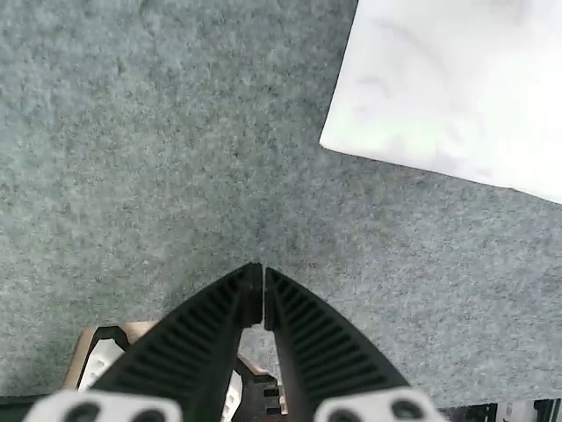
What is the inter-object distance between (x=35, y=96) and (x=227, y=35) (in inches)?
4.10

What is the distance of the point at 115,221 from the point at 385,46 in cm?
17.3

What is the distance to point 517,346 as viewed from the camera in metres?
0.270

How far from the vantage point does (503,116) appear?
0.655ft

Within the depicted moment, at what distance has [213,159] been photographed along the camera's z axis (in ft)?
0.712

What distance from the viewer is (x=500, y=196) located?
229 mm

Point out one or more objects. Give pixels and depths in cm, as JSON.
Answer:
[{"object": "white panel", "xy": [457, 88], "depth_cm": 19.2}]

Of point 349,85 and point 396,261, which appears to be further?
point 396,261

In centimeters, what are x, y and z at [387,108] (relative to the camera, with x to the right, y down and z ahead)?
(4.7, -5.0, 19.0)

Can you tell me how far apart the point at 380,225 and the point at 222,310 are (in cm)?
14.6

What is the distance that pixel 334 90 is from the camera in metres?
0.204

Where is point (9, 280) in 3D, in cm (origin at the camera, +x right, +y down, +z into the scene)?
(-17.3, 4.3, 24.3)

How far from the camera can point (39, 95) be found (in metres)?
0.203

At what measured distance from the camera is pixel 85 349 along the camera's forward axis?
0.868ft

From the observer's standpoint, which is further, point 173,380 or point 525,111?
point 525,111

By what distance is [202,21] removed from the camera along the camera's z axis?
0.629 feet

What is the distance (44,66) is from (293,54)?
12.5 cm

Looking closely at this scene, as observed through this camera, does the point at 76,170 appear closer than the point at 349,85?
No
